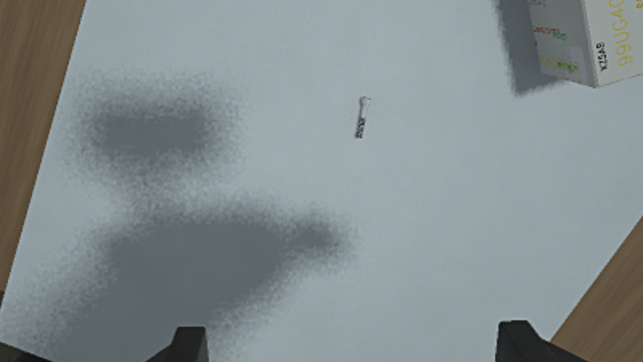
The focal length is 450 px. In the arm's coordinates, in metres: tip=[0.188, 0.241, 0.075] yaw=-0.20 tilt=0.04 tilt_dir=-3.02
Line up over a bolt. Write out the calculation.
Bolt: pixel (364, 115)
Spot straight below the gripper: (328, 145)
Offset right in the image: about 0.017 m
Offset up in the image: about 0.017 m
Image right, in the arm's axes = (cos(yaw), sin(yaw)) = (cos(-0.20), sin(-0.20)) = (0.980, -0.199)
Image up, in the arm's axes = (-sin(yaw), cos(yaw)) = (0.199, 0.980)
Move = offset right * image right + offset up * image up = 0.017 * (0.980, -0.199) + 0.017 * (0.199, 0.980) = (0.020, 0.013) m
New position = tip + move = (0.188, 0.241) + (0.020, 0.013) = (0.208, 0.254) m
Distance to move = sqrt(0.020^2 + 0.013^2) = 0.024 m
Already lined up (within 0.02 m)? 0.024 >= 0.02, so no
